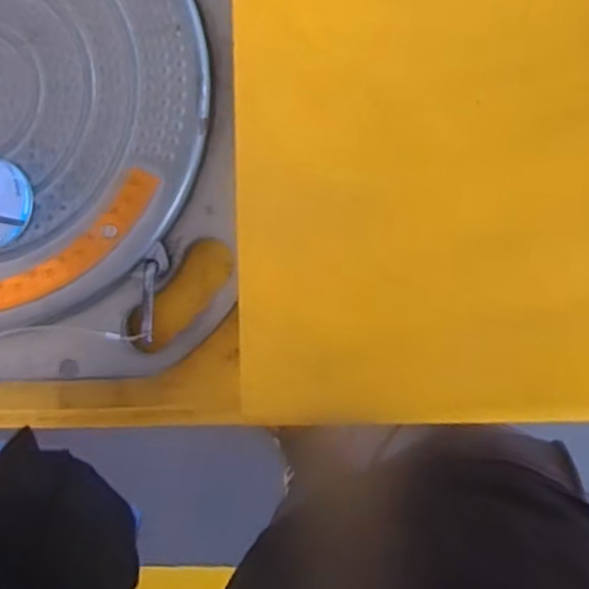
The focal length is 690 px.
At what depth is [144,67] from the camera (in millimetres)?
464

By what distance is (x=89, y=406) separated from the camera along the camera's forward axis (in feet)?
1.749

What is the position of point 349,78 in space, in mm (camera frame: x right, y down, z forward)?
(38, -150, 463)

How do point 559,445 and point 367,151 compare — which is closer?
point 367,151

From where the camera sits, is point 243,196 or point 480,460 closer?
point 243,196

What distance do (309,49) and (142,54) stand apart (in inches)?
4.56

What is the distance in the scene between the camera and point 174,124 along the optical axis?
0.463m

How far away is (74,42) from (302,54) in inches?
6.38

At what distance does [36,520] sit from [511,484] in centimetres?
41.8

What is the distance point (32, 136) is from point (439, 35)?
29.6cm

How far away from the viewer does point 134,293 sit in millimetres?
486

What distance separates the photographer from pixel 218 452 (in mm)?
1058

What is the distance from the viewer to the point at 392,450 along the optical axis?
0.723 metres

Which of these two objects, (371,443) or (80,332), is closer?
(80,332)

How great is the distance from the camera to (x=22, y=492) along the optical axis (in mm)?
454

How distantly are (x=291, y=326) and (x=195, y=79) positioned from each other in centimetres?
18.2

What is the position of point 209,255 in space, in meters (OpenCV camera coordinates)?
(-0.064, -0.031, 0.517)

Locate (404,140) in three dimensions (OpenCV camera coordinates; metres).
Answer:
(0.078, -0.110, 0.476)

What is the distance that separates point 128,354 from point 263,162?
6.56 inches

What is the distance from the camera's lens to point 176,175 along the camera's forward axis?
46.8cm

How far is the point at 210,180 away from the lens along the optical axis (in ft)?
1.581
